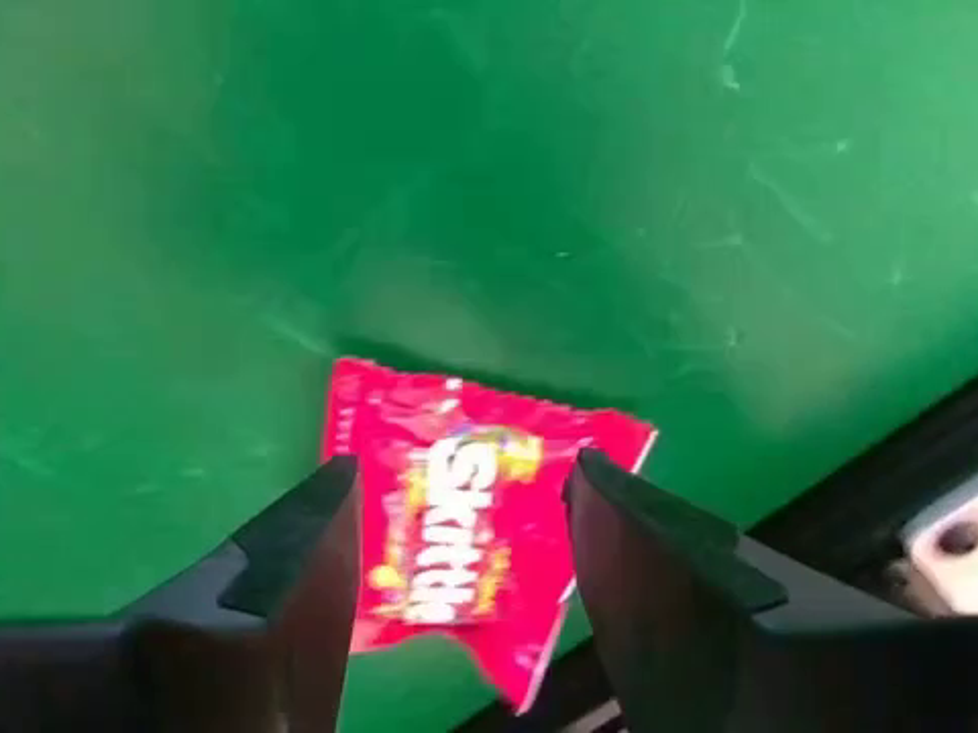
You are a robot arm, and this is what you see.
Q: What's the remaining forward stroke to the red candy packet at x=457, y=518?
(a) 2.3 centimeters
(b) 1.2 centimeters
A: (a)
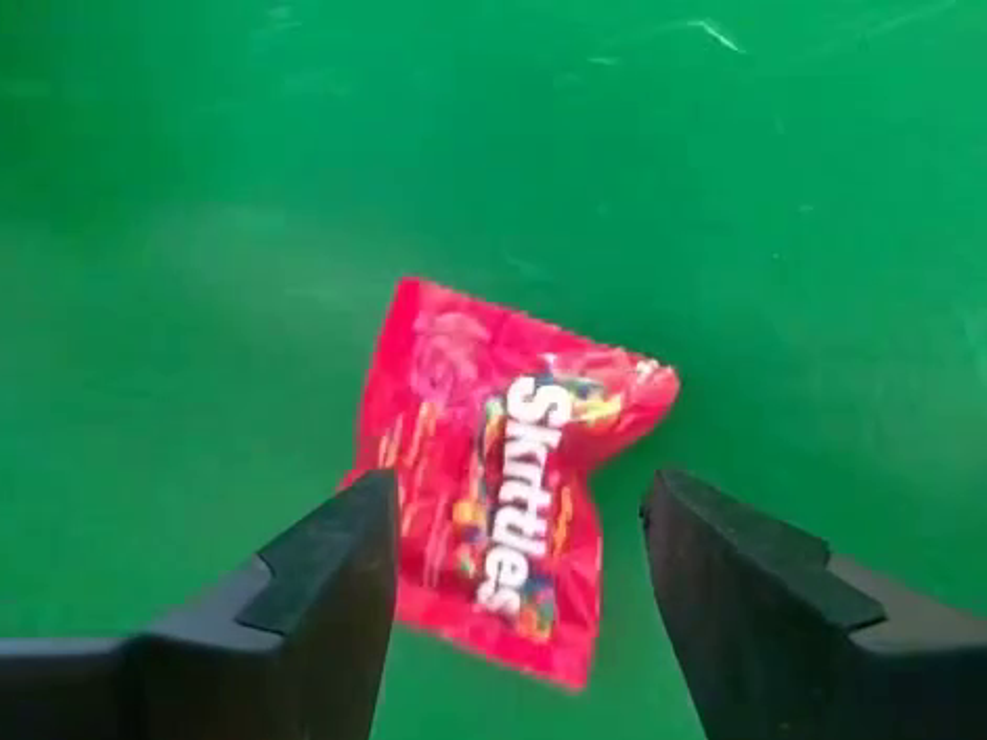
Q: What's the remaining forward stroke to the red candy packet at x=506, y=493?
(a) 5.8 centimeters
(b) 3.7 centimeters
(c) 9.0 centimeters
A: (b)
